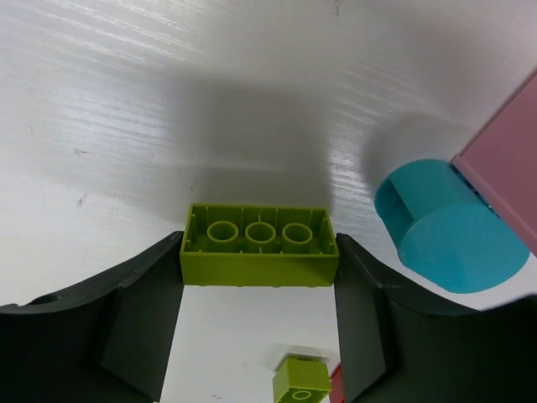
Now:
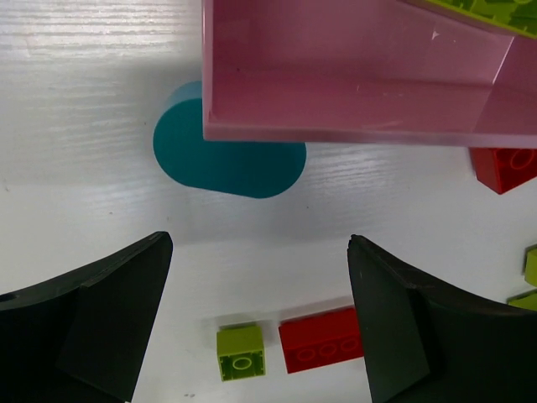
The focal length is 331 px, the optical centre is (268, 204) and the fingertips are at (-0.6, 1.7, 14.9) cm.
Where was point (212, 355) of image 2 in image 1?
[266, 374]
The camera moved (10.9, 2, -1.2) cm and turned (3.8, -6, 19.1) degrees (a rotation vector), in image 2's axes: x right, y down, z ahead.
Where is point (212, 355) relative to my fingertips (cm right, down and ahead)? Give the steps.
Same point in image 1: (266, 374)
Lens distortion: small
Corrected for the turn = (266, 374) rotated by (-3.8, 6, -19.1) degrees = (363, 390)
Shift in x = 363 - 212 = 151 px
Pixels from centre = 363 - 268 = 95 px
Depth = (focal length · move right - pixels from centre · move ahead) / shift = (331 · 10.9 - 95 · (-1.2)) / 151 = (3607.9 - (-114)) / 151 = 3721.9 / 151 = 24.6 cm
Right of the camera = (x - centre x) · depth / focal length = (212 - 268) · 24.6 / 331 = -4.2 cm
Down from the camera = (y - centre y) · depth / focal length = (355 - 204) · 24.6 / 331 = 11.2 cm
Offset = (right, down, depth) - fingertips = (-4.2, 11.2, 24.6) - (-0.6, 1.7, 14.9) = (-3.6, 9.5, 9.7) cm
Between the fingers? no
